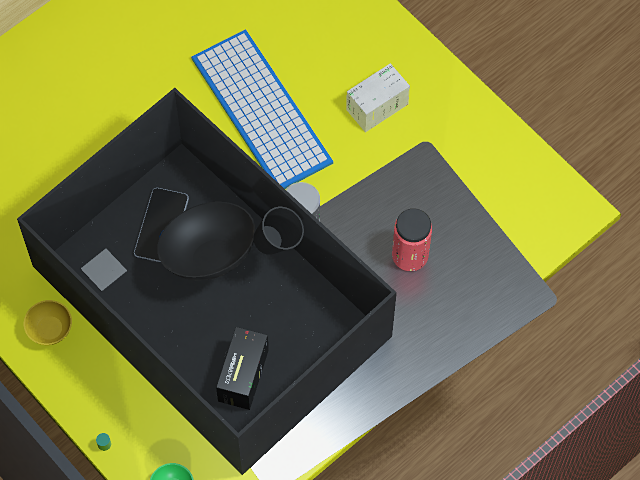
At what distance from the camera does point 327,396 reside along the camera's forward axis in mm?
3625

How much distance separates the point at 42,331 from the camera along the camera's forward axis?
3.68 m

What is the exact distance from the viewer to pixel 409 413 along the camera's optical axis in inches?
174.11

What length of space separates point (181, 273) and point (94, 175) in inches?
9.95

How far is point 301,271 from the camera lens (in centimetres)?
373.1

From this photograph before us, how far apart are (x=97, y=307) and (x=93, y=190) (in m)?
0.28

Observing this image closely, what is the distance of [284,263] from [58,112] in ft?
1.89

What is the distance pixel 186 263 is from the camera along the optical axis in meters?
3.66

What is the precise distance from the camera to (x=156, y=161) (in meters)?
3.82

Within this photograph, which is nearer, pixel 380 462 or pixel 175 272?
pixel 175 272

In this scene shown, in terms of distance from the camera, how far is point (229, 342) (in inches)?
144.41

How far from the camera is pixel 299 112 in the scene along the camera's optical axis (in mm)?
3867

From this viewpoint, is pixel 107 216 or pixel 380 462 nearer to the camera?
pixel 107 216

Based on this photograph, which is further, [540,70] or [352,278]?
[540,70]

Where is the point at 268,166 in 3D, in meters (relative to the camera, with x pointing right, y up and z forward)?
(-0.104, 0.148, 3.813)

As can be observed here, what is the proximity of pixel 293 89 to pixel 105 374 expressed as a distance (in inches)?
28.35

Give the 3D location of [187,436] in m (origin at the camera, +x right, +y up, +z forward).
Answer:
(-0.251, -0.372, 3.594)
